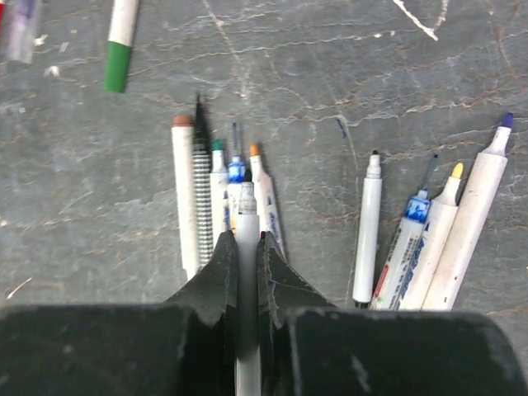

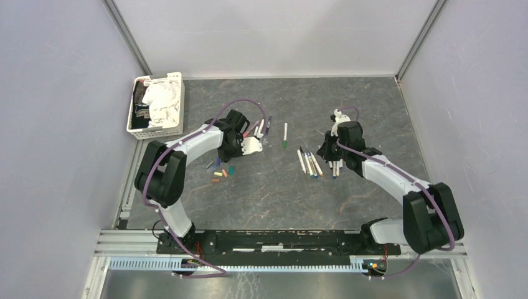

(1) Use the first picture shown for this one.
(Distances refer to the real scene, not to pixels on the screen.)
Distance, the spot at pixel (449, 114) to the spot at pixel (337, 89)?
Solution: 5.7 cm.
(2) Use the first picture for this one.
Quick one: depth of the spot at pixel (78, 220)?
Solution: 25.3 cm.
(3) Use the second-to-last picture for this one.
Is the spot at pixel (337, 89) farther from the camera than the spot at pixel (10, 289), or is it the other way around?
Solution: The spot at pixel (10, 289).
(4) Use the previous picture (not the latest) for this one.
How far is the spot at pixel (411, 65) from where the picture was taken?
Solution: 18.1 cm.
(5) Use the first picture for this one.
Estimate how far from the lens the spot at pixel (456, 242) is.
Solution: 17.9 cm.
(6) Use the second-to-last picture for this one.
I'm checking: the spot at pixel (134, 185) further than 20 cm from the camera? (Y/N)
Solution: Y.
